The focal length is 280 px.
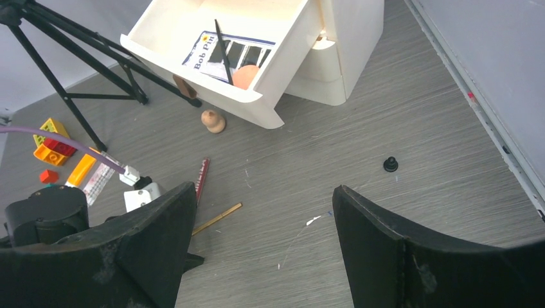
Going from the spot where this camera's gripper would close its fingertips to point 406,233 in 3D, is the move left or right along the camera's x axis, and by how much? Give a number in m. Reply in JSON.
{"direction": "right", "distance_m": 0.043}

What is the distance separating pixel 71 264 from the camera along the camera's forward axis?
5.5cm

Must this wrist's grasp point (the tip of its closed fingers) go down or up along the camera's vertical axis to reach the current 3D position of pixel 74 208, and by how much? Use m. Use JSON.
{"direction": "down", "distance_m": 0.038}

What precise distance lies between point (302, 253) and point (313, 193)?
3.76 inches

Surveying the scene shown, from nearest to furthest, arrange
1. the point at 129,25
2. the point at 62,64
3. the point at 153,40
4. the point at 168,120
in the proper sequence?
the point at 153,40, the point at 168,120, the point at 129,25, the point at 62,64

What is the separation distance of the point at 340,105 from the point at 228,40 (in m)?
0.22

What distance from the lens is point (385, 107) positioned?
468 millimetres

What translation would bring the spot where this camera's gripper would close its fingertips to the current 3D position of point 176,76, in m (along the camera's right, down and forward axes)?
(-0.115, -0.122, 0.204)

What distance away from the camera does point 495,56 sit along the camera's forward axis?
1.276ft

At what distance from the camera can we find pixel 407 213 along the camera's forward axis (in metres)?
0.40

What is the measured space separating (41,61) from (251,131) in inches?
14.98

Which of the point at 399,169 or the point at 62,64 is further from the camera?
the point at 62,64

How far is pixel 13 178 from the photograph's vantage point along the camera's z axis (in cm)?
73.1

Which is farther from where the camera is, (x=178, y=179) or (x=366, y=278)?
(x=178, y=179)

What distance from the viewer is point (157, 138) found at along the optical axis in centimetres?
61.3

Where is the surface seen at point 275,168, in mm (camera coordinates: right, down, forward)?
(11, 19, 494)

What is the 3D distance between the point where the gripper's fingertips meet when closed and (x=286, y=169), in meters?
0.34

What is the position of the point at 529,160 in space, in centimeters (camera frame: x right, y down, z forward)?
(36.2, 0.4, 38.1)

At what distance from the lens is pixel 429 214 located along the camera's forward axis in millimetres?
391

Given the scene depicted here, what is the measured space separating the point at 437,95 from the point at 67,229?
21.30 inches

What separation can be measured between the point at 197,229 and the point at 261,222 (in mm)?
122

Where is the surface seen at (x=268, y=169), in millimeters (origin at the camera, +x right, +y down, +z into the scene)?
(0, 21, 498)

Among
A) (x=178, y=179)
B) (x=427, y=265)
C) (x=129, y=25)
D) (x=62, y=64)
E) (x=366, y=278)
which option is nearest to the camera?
(x=427, y=265)

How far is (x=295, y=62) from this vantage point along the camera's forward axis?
346mm

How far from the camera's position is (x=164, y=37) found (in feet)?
1.43

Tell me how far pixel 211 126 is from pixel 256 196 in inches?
6.43

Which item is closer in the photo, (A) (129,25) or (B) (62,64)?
(A) (129,25)
